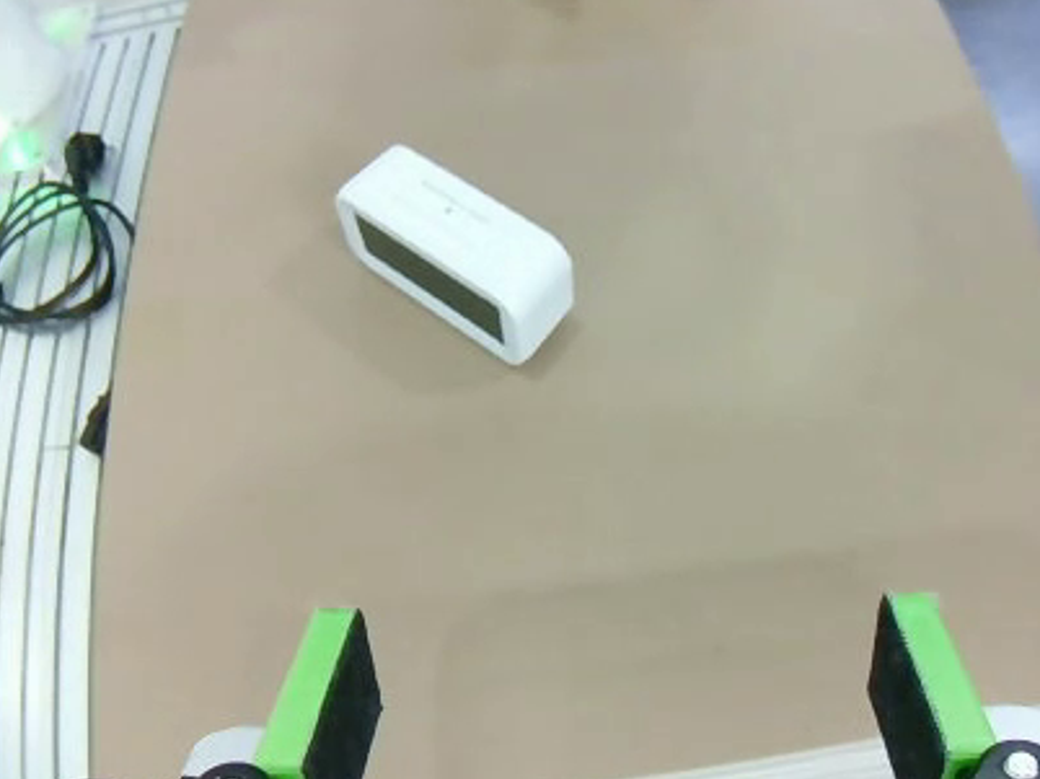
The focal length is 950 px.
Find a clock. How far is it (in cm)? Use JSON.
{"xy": [456, 254], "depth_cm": 48.2}
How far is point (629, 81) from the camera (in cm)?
63.4
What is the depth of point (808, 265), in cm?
56.3
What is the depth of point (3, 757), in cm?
53.6
